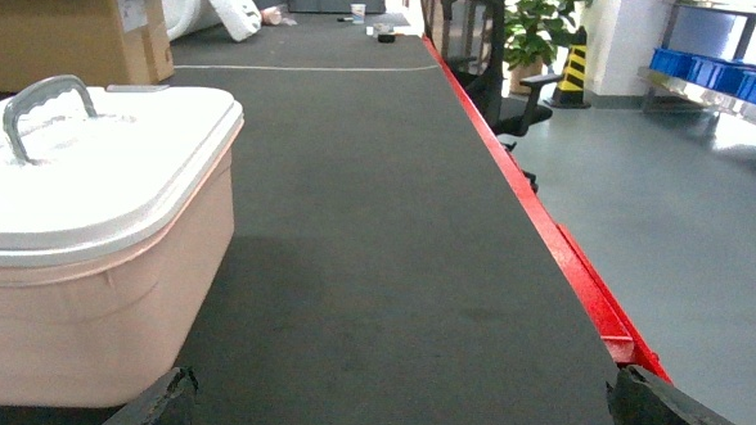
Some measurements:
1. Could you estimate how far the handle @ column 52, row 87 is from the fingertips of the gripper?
Distance from the claw tips to the handle @ column 52, row 87 is estimated at 412 mm.
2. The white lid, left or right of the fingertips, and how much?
The sideways correction needed to align the end effector with the white lid is 168 mm to the left.
